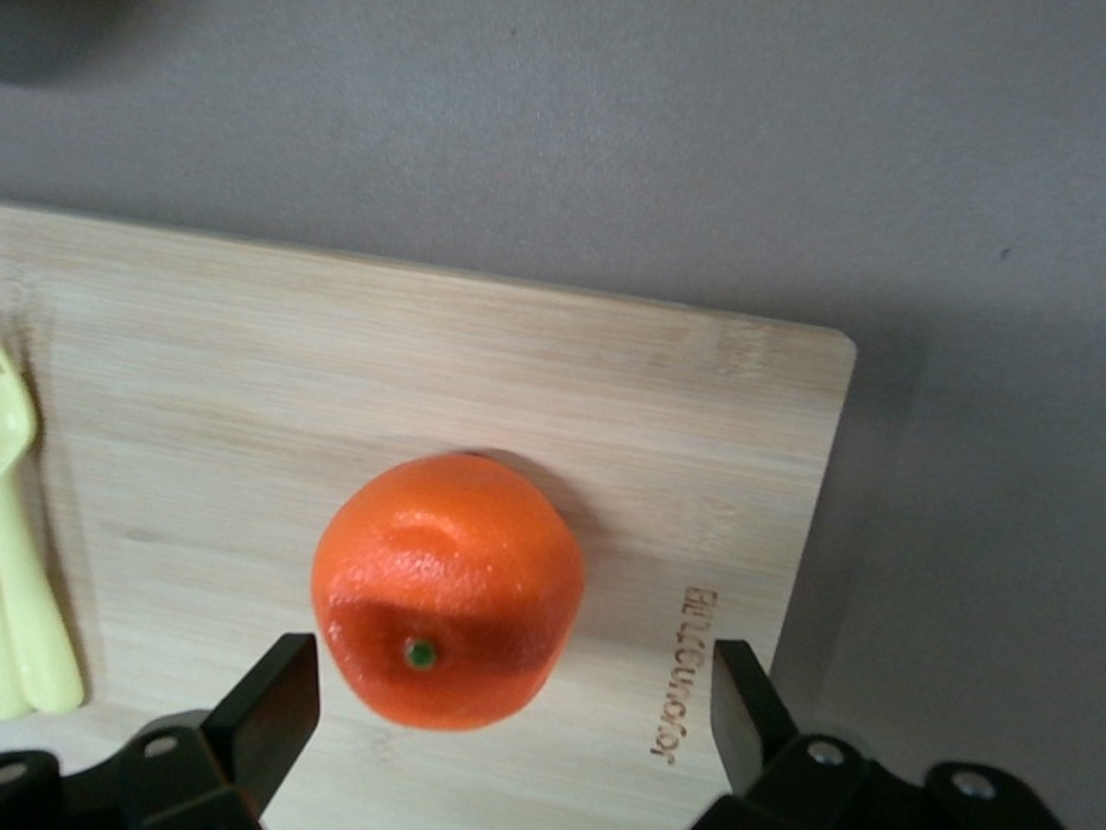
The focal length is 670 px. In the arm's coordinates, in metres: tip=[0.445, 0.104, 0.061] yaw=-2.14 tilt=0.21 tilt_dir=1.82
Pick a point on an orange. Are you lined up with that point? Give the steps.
Orange: at (446, 578)
Where the gripper would land: (522, 657)
Error right in the image ≈ -0.018 m
Error up in the image ≈ 0.022 m
Image right, in the arm's axes = (cos(yaw), sin(yaw)) = (cos(-2.14), sin(-2.14)) = (-0.539, -0.842)
Image up, in the arm's axes = (-sin(yaw), cos(yaw)) = (0.842, -0.539)
Move = error right × image right + error up × image up = -0.018 × (-0.539, -0.842) + 0.022 × (0.842, -0.539) = (0.028, 0.003) m
Goal = tip + move = (0.445, 0.104) + (0.028, 0.003) = (0.473, 0.107) m
Length of the move = √(0.028² + 0.003²) = 0.028 m
Lined up (within 0.02 m)? 0.028 ≥ 0.02, so no
